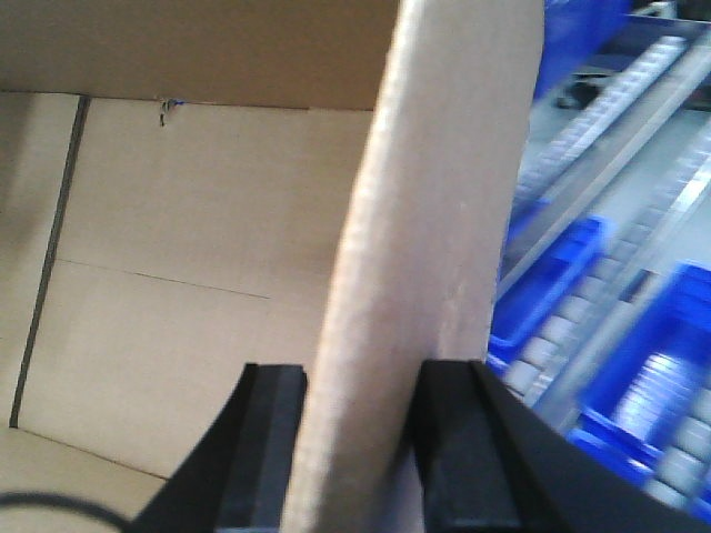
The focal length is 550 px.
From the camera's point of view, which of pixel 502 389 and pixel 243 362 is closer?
pixel 502 389

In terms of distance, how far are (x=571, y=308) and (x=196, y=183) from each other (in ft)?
1.521

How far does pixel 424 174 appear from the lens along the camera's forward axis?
0.099 m

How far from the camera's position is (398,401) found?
0.315 ft

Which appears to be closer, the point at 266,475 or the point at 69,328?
the point at 266,475

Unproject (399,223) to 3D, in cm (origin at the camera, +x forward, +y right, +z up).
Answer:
(8.9, 0.7, 0.4)

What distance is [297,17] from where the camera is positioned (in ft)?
0.808

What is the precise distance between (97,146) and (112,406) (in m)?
0.193

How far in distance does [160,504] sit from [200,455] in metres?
0.011

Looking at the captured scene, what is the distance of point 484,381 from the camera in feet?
0.318

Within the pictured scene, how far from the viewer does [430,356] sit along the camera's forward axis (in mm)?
120

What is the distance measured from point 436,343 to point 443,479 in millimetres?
49

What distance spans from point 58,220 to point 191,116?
0.465 ft

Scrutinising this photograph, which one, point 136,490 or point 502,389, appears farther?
point 136,490

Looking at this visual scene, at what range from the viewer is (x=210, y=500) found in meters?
0.071

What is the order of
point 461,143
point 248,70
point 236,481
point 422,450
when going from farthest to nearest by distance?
point 248,70 > point 461,143 > point 422,450 > point 236,481

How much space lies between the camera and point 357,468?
3.25 inches

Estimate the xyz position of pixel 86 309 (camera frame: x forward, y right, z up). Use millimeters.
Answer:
(395, -192, -44)

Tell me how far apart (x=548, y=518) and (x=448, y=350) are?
79 mm

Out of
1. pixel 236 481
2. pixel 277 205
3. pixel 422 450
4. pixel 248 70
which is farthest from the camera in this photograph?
pixel 277 205

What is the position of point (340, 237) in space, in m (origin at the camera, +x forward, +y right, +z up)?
(0.370, -0.009, 0.008)

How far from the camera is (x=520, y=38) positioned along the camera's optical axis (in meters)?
0.191

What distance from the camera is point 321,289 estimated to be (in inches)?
13.95
